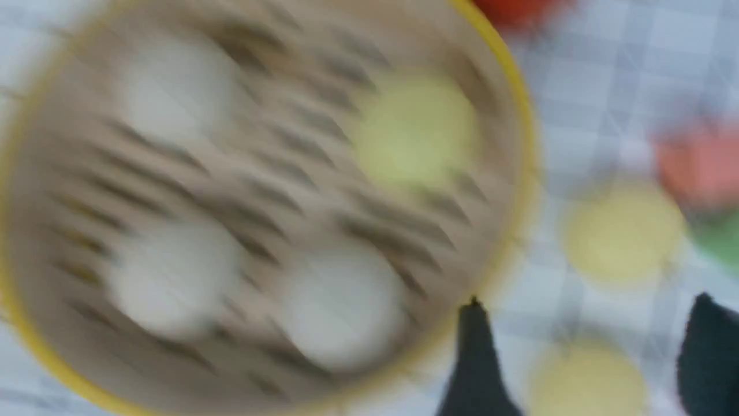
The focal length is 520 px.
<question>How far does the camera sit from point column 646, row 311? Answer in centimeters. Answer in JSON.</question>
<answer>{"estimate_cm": 27}</answer>
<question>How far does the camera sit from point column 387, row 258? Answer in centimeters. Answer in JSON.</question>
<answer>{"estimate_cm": 23}</answer>
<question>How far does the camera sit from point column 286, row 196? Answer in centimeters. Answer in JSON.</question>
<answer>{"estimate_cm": 24}</answer>
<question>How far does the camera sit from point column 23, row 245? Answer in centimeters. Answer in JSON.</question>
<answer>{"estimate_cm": 23}</answer>
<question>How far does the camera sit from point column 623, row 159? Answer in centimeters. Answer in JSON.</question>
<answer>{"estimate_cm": 28}</answer>
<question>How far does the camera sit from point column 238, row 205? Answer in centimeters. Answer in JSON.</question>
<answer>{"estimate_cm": 24}</answer>
